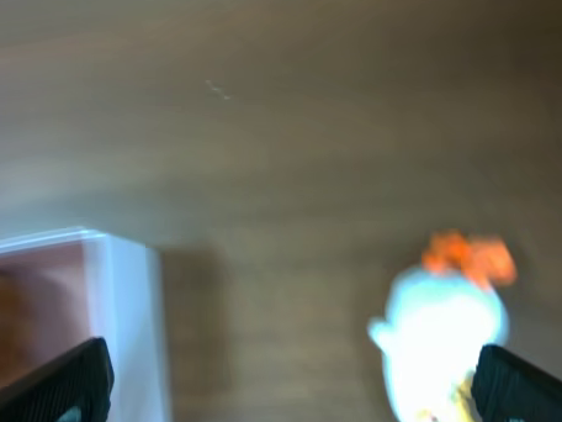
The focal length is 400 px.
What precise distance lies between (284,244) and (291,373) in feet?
0.351

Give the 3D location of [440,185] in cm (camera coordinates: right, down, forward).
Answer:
(14.3, -2.3, 35.0)

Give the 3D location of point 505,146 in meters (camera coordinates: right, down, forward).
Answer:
(0.204, -0.059, 0.352)

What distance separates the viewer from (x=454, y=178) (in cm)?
35.0

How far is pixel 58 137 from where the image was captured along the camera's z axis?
0.403 metres

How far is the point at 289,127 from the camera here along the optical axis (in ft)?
1.242

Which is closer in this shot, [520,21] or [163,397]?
[163,397]

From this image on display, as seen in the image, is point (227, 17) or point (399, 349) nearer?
point (399, 349)

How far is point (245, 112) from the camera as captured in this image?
1.270 ft

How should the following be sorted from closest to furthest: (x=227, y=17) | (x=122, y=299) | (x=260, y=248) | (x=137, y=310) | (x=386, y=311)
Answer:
(x=122, y=299), (x=137, y=310), (x=386, y=311), (x=260, y=248), (x=227, y=17)

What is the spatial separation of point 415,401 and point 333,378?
0.069 m

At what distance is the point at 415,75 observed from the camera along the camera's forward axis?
377 millimetres

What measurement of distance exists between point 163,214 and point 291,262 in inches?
4.98

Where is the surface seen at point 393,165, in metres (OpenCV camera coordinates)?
(0.103, -0.041, 0.359)

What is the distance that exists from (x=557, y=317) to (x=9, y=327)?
0.465 m

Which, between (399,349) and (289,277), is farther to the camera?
(289,277)

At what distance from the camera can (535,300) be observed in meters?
0.320

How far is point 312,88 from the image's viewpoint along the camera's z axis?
0.385m

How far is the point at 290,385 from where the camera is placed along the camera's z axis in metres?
0.327

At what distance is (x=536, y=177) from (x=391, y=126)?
136mm

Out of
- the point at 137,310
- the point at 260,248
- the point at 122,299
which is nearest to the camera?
the point at 122,299

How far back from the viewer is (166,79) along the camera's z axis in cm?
40.4

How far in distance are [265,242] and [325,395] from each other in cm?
13.6
